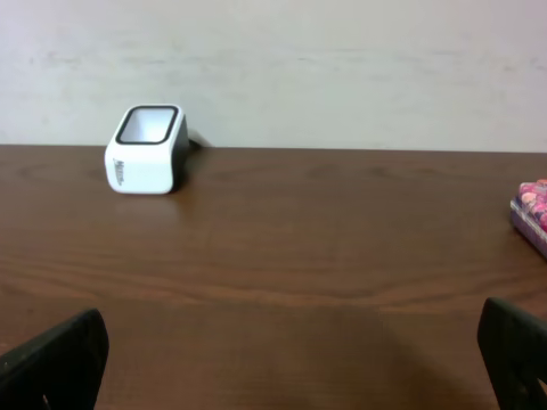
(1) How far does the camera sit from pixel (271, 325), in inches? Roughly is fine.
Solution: 12 in.
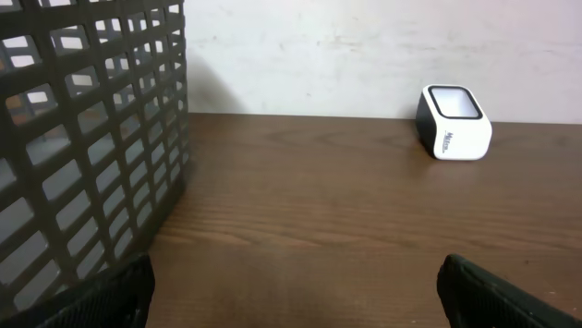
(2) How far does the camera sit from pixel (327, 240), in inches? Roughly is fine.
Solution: 13 in.
